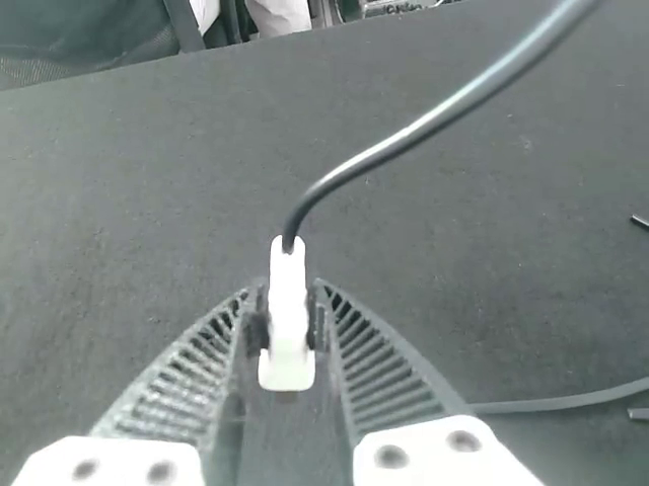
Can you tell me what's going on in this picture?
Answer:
A gripper with two ribbed fingers is holding a small white connector on the end of a dark cable above a dark grey surface.
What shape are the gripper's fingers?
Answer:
They are wedge-shaped, narrowing toward the tips.
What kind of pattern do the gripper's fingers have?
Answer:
Rows of parallel ribs
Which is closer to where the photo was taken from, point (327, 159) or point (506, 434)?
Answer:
Point (506, 434)
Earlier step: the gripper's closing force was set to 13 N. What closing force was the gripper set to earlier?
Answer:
The closing force was set to 13 N.
